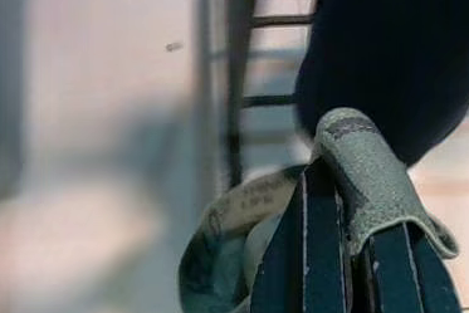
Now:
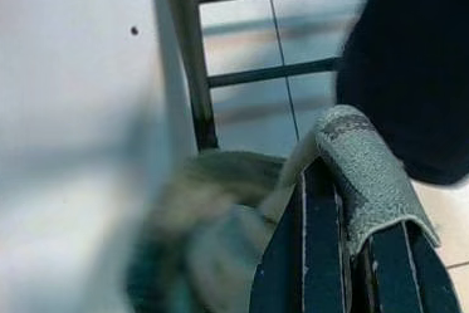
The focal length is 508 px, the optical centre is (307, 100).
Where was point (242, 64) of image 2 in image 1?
[274, 88]
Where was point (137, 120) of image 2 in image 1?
[166, 135]
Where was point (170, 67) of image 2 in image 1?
[202, 85]
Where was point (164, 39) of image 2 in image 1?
[199, 58]
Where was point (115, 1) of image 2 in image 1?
[156, 18]
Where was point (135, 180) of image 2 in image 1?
[157, 190]
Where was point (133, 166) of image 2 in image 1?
[157, 177]
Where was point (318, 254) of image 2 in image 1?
on the gripper
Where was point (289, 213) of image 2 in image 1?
on the gripper
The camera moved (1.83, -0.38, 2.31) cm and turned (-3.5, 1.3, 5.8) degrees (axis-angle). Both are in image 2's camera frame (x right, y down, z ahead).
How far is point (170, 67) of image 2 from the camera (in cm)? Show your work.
In image 1: (202, 85)
Lens distortion: small
Without the rotation = (202, 85) rotated by (3.5, -1.3, -5.8) degrees = (187, 65)
Parallax in x = 187 - 170 = 17 px
Pixels from centre = 187 - 307 = -120 px
Depth = (focal length × move right - pixels from centre × move ahead) / parallax = (508 × 1.83 - (-120) × 2.31) / 17 = (929.64 - (-277.2)) / 17 = 1206.84 / 17 = 71.0 cm
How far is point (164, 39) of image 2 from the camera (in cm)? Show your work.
In image 1: (199, 58)
Lens distortion: small
Without the rotation = (199, 58) rotated by (3.5, -1.3, -5.8) degrees = (181, 38)
Parallax in x = 181 - 164 = 17 px
Pixels from centre = 181 - 307 = -126 px
Depth = (focal length × move right - pixels from centre × move ahead) / parallax = (508 × 1.83 - (-126) × 2.31) / 17 = (929.64 - (-291.06)) / 17 = 1220.7 / 17 = 71.8 cm
